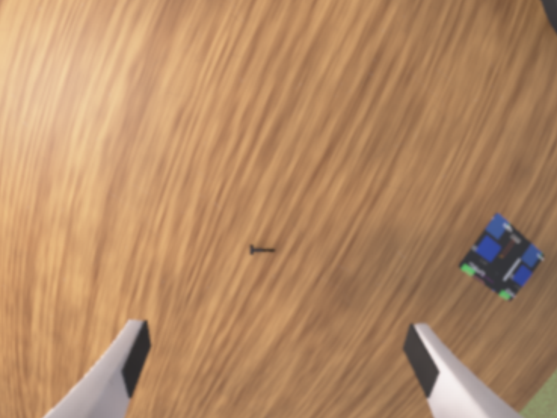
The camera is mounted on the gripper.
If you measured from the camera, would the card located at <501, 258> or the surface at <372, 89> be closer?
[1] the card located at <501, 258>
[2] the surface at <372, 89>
2
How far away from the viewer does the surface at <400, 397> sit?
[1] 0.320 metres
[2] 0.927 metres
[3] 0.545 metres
1
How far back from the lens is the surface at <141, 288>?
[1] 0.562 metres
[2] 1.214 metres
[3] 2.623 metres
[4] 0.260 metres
4
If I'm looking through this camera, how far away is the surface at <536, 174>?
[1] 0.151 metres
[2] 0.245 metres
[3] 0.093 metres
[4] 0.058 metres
2
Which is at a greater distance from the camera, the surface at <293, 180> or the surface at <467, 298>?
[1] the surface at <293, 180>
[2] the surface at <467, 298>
2
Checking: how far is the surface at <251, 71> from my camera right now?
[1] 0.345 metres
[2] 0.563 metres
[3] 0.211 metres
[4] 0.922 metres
3
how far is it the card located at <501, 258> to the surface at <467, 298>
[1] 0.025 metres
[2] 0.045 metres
2
